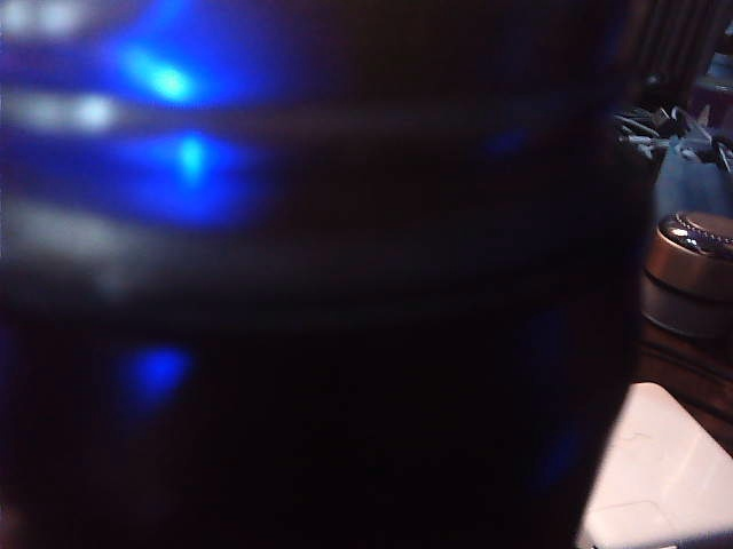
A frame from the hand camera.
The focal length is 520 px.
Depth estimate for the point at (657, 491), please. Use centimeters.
Around 19.6 centimeters
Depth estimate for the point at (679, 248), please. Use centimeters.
Around 31.8 centimeters
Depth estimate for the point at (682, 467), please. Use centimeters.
Around 20.7 centimeters
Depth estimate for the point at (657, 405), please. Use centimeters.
Around 23.7 centimeters
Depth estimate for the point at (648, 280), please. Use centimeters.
Around 34.0 centimeters
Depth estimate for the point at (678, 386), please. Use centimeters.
Around 29.3 centimeters
